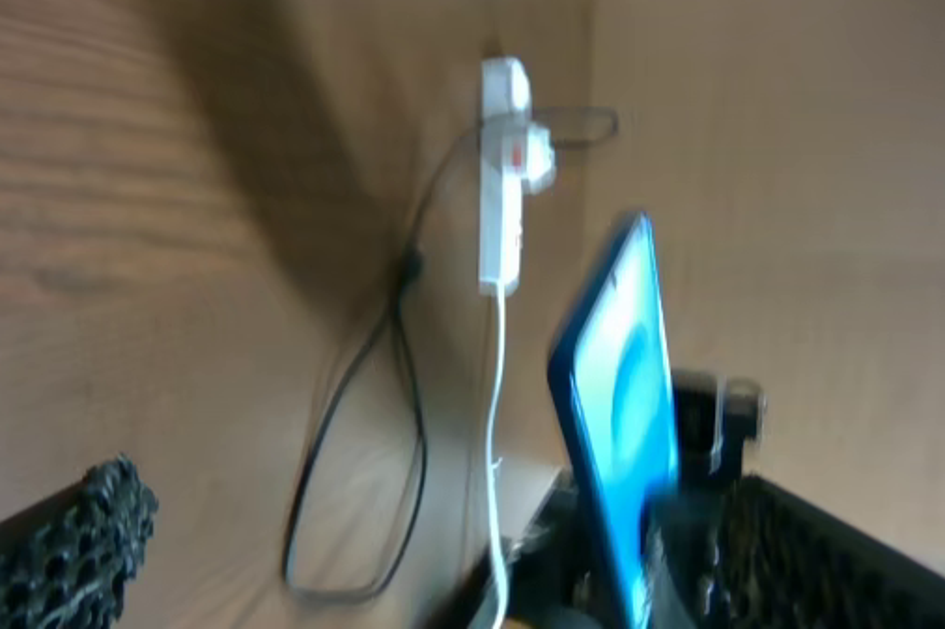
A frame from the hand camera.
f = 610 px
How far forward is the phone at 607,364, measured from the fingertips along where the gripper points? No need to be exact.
7 centimetres
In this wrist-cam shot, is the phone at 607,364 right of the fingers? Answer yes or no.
yes
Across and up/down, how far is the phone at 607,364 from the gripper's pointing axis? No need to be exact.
right 5 centimetres and down 2 centimetres
